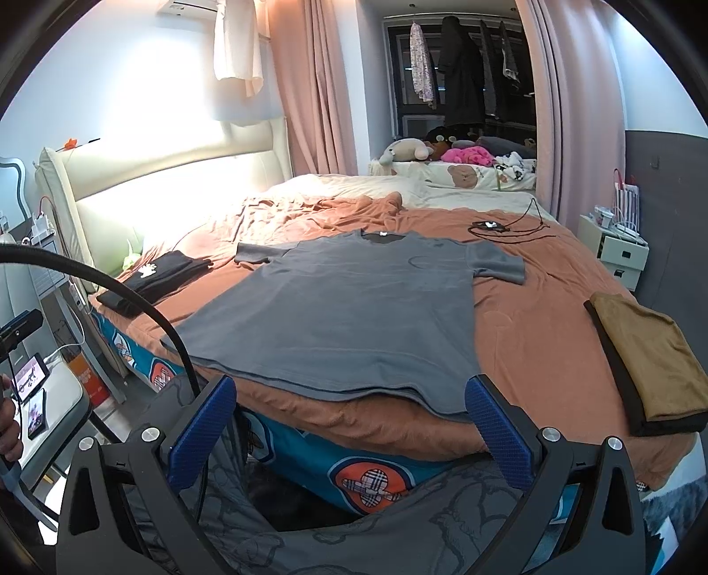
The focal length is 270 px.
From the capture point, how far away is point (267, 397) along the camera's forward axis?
0.329 m

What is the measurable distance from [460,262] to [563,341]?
12.25 inches

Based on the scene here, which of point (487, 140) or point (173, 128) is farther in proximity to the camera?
point (487, 140)

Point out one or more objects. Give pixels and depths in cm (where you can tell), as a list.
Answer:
- grey tee [354,309]
- bed [530,335]: 36.8 cm

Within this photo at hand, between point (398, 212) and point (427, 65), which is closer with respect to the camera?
point (398, 212)

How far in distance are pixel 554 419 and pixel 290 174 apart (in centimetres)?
194.0

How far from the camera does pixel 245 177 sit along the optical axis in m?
1.588

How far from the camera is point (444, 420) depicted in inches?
10.39

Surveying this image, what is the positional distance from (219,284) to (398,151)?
1356mm

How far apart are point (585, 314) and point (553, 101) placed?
5.322 ft

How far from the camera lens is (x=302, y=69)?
4.559 feet

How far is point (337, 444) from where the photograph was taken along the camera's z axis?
0.304m

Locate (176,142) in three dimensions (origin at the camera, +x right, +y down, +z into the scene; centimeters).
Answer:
(-87.5, -77.6, 104.6)

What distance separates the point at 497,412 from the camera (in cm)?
7.9

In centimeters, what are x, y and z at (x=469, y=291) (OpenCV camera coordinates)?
(21.3, -1.3, 48.6)

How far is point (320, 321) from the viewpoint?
0.447m

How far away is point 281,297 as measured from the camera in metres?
0.534

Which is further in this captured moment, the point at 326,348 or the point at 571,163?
the point at 571,163
